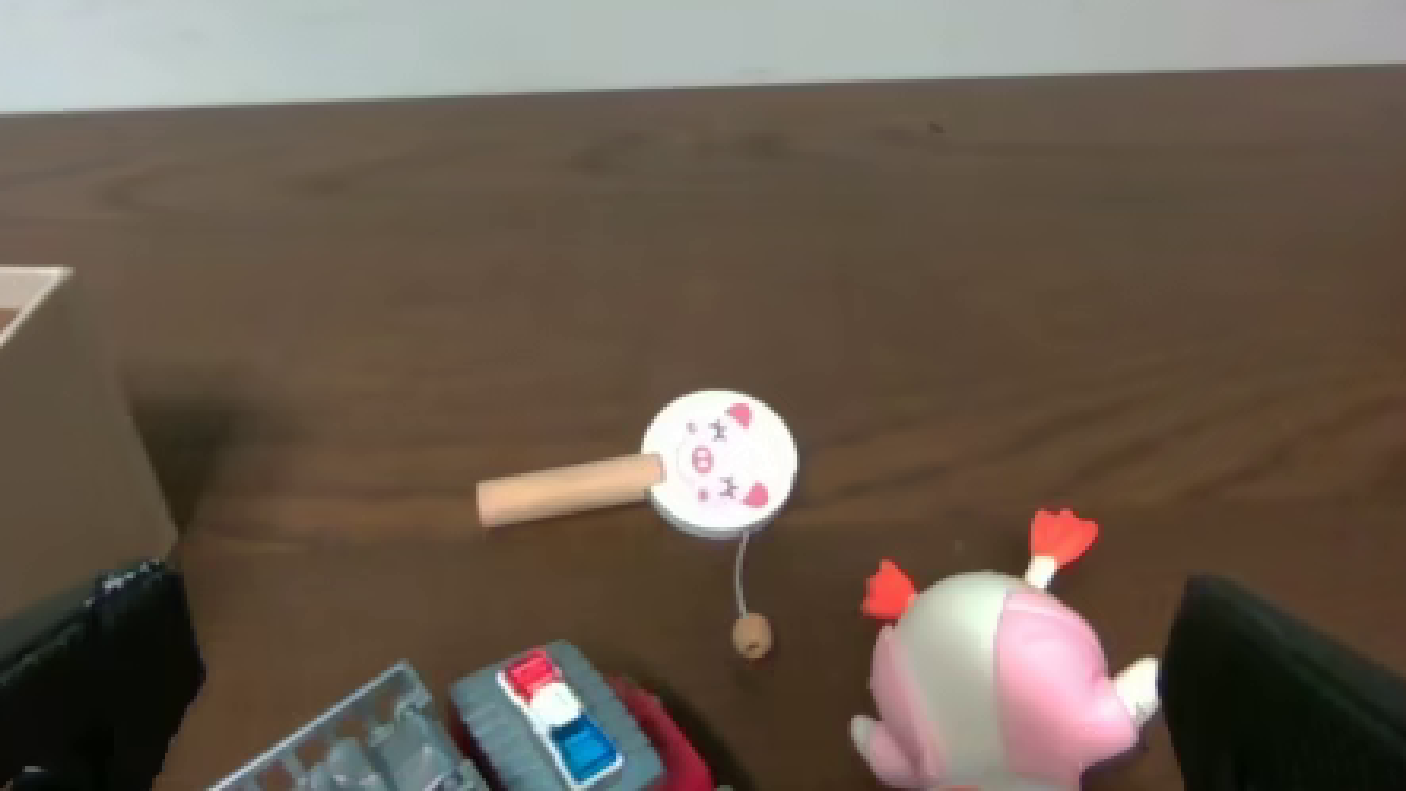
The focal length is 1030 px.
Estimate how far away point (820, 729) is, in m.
0.267
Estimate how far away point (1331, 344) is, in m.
0.400
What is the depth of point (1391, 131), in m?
0.556
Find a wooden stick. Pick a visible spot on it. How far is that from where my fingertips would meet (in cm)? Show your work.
Where the fingertips would meet: at (661, 651), depth ≈ 9.5 cm
Wooden stick: at (598, 484), depth ≈ 32.5 cm
Forward = object depth − fingertip depth = 32.5 − 9.5 = 23.0 cm
Right of the fingertips ≈ -2.0 cm
Down from the fingertips ≈ 3.2 cm
Distance = √(forward² + right² + down²) = √(23.0² + (-2.0)² + 3.2²) = 23.3 cm
